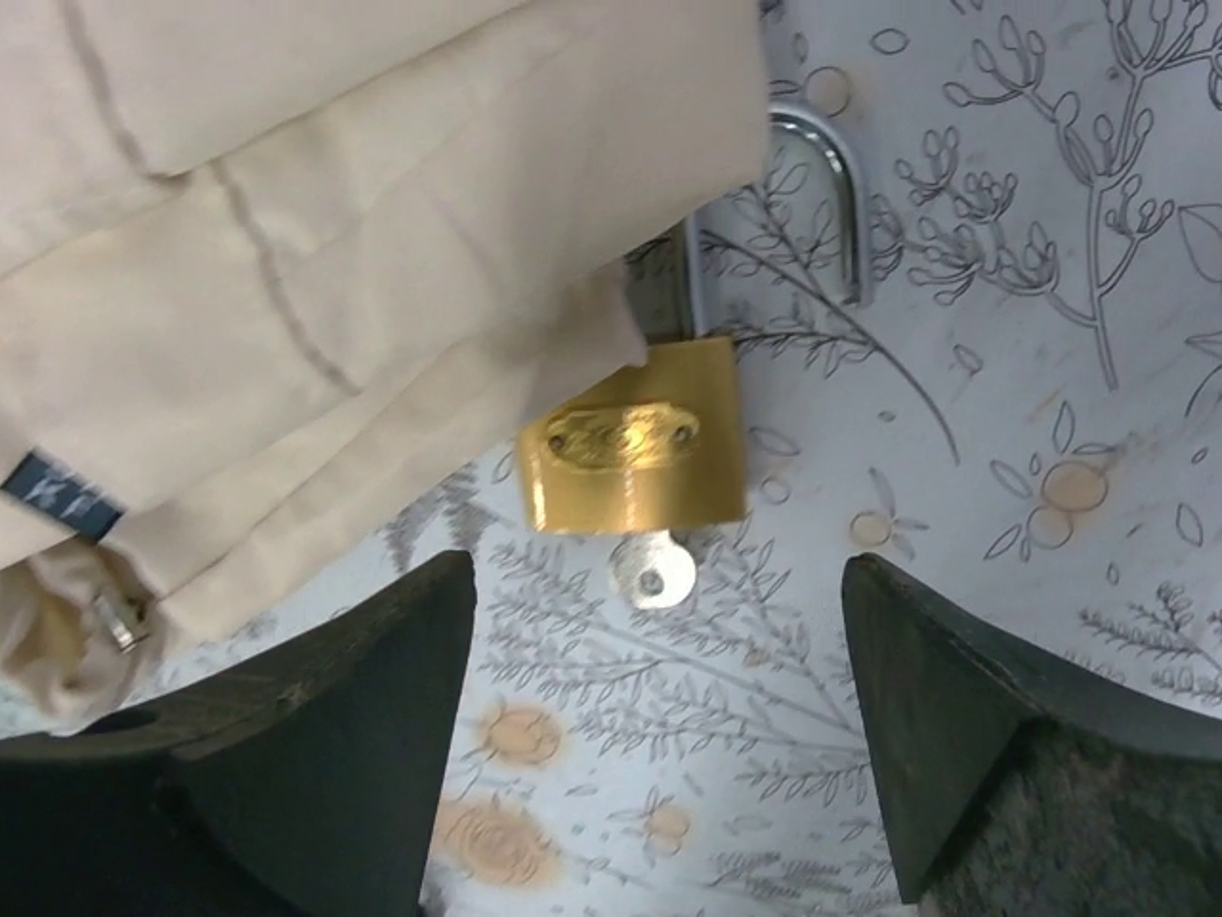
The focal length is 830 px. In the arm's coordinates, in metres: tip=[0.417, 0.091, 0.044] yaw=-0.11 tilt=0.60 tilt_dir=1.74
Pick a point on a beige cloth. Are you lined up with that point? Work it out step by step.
Beige cloth: at (298, 329)
Going straight down, the gripper lands at: (680, 523)
Gap right in the picture ≈ -0.063 m
Gap up in the picture ≈ 0.042 m
Picture right, in the arm's axes = (cos(yaw), sin(yaw)) = (cos(-0.11), sin(-0.11)) = (0.994, -0.110)
Picture up, in the arm's axes = (-sin(yaw), cos(yaw)) = (0.110, 0.994)
Move = gap right × picture right + gap up × picture up = -0.063 × (0.994, -0.110) + 0.042 × (0.110, 0.994) = (-0.058, 0.049) m
New position = tip + move = (0.417, 0.091) + (-0.058, 0.049) = (0.359, 0.140) m
Distance to move = √((-0.058)² + 0.049²) = 0.076 m
Lined up (within 0.02 m)? 0.076 ≥ 0.02, so no
